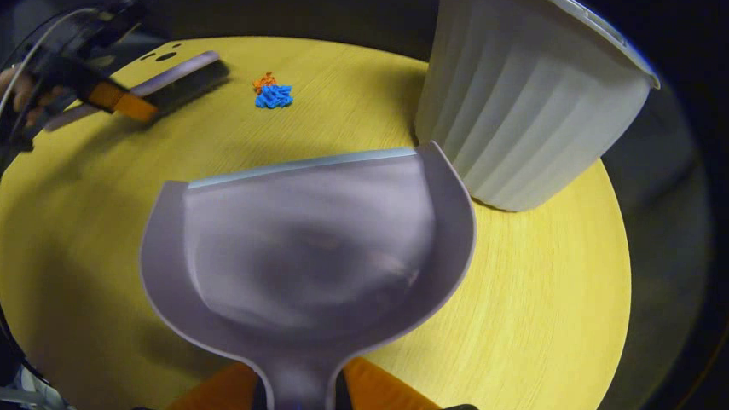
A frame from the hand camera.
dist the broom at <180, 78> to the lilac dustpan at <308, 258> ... 31.5 centimeters
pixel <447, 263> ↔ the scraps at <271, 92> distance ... 28.7 centimeters
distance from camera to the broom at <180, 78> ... 25.9 centimeters
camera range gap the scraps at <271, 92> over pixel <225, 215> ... 12.4 centimeters
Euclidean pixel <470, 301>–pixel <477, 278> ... 2.3 centimeters
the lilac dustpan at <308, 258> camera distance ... 16.3 centimeters
